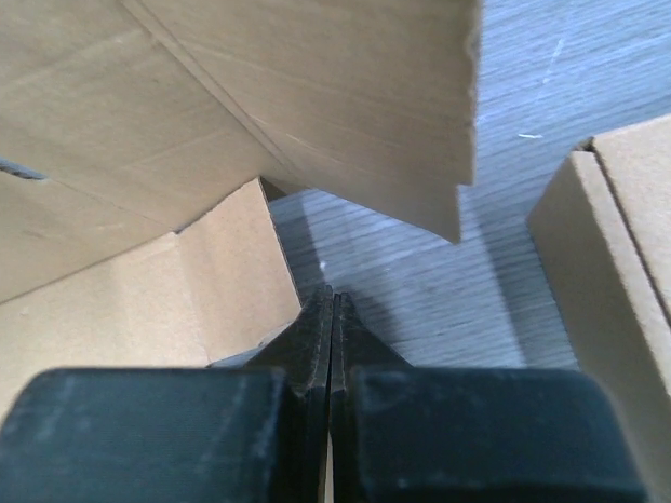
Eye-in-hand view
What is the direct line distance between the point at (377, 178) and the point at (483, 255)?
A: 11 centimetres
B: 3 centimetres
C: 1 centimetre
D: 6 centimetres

D

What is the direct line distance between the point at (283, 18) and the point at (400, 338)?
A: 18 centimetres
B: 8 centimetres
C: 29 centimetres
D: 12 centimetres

D

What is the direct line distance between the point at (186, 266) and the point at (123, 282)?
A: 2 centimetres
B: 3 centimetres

B

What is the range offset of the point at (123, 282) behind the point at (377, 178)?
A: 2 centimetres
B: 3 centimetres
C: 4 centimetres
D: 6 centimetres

D

